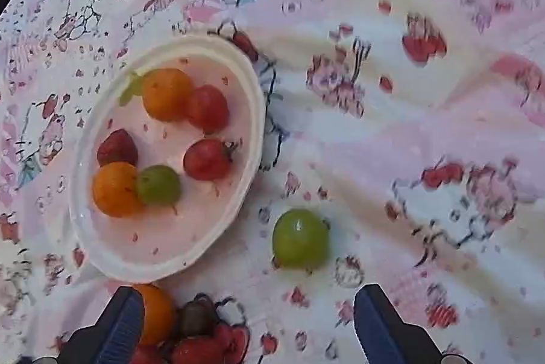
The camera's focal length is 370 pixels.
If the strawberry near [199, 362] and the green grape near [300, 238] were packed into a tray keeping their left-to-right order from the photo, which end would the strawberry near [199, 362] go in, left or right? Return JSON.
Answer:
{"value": "left"}
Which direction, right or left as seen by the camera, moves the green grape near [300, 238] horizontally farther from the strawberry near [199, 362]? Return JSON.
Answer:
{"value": "right"}
